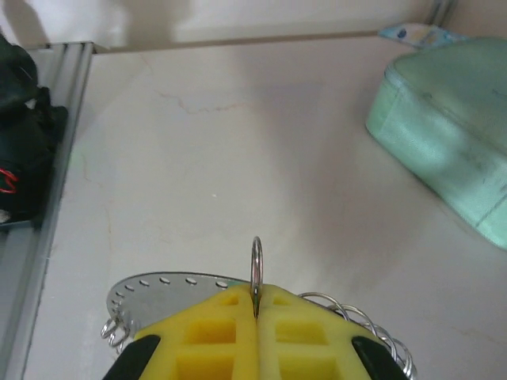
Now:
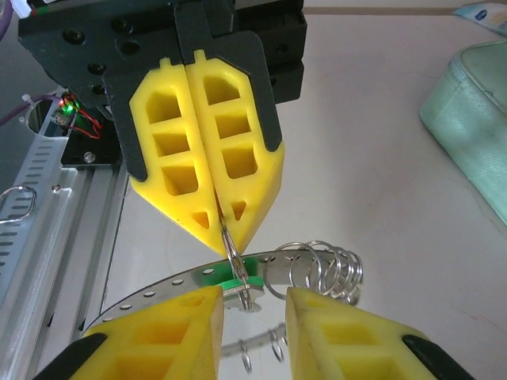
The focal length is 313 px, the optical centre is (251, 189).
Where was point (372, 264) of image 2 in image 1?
[346, 289]
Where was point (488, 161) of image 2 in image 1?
[440, 162]
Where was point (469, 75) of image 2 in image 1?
[405, 81]
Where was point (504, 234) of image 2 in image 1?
[470, 234]
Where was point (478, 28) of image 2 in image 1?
[402, 46]
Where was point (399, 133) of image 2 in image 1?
[349, 146]
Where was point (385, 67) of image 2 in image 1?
[324, 85]
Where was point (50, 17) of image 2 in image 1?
moved
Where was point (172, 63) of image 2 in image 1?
moved
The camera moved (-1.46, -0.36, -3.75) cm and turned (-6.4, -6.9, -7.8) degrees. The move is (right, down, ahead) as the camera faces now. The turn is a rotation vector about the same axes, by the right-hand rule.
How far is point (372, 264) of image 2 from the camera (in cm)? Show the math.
In image 1: (346, 289)
Lens distortion: small
Without the rotation = (346, 289) rotated by (6.4, 6.9, 7.8) degrees = (373, 270)
Shift in y = 270 - 264 = 6 px, too small to triangulate
Estimated depth: about 31.6 cm
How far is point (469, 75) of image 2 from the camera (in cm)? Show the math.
In image 1: (405, 81)
Lens distortion: small
Without the rotation = (405, 81) rotated by (6.4, 6.9, 7.8) degrees = (481, 58)
Shift in y = 58 - 75 = -17 px
Pixels from centre = 58 - 189 = -131 px
Depth = (focal length * move down - pixels from centre * move ahead) / shift = (313 * (-0.36) - (-131) * (-3.75)) / (-17) = (-112.68 - 491.25) / (-17) = -603.93 / (-17) = 35.5 cm
